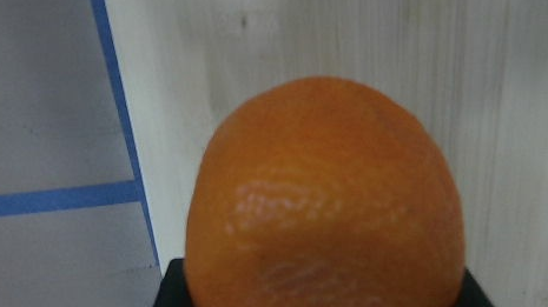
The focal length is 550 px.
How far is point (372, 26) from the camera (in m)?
0.19
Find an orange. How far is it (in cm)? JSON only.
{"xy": [325, 267], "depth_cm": 11.1}
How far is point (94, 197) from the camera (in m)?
0.24
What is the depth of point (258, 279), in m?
0.11
